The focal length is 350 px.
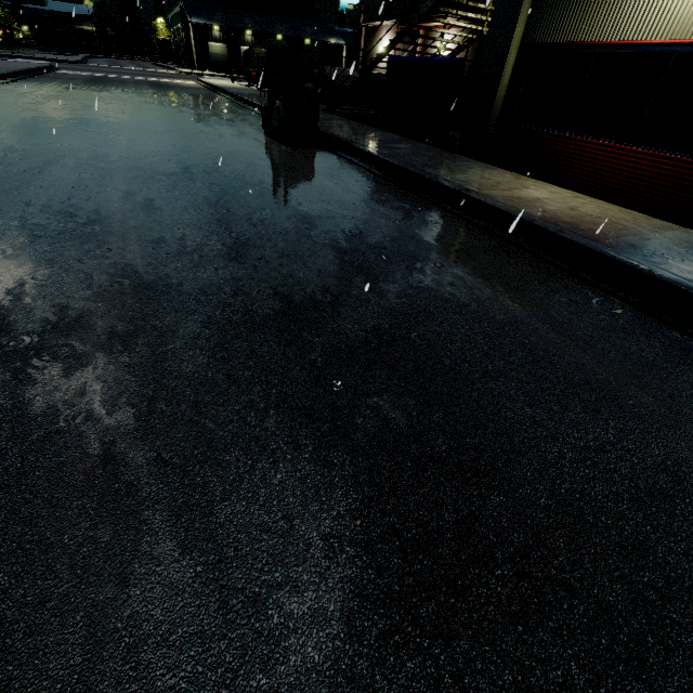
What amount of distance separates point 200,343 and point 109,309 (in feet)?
3.27

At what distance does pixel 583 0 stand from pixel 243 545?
35.7ft

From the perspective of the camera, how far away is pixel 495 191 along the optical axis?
6.73m

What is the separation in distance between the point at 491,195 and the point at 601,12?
4.36 metres

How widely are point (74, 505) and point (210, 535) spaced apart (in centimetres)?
71

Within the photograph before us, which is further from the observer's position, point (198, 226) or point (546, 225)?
point (546, 225)

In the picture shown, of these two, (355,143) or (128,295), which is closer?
(128,295)

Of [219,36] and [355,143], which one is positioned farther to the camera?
[219,36]

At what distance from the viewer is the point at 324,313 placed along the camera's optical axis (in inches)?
129

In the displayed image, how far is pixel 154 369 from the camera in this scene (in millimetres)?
2508

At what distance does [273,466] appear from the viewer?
1.99 m

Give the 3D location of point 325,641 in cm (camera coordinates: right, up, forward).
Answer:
(-8, -119, 139)

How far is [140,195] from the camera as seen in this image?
5.52m

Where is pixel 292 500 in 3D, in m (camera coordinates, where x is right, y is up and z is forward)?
(-0.28, -0.82, 1.84)

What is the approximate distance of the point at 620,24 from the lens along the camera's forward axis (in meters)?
6.52

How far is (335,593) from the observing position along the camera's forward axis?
153cm

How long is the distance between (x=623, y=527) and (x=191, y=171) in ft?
26.8

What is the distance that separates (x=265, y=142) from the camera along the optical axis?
10312 millimetres

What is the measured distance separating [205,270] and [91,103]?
16.0 meters

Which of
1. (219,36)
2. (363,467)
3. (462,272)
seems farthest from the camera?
(219,36)

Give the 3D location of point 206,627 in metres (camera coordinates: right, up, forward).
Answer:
(-0.57, -1.13, 1.40)

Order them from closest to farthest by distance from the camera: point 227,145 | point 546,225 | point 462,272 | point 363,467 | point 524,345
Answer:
point 363,467
point 524,345
point 462,272
point 546,225
point 227,145

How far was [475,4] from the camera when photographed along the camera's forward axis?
1095 centimetres
